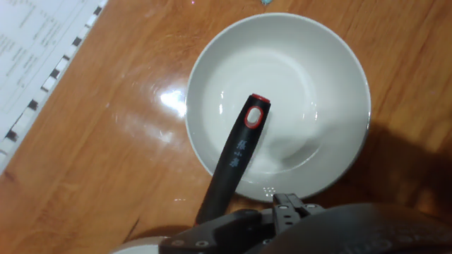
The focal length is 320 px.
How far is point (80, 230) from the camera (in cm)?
38.7
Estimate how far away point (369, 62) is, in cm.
39.6
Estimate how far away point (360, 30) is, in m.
0.395
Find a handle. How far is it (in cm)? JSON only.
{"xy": [242, 140], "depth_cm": 27.0}
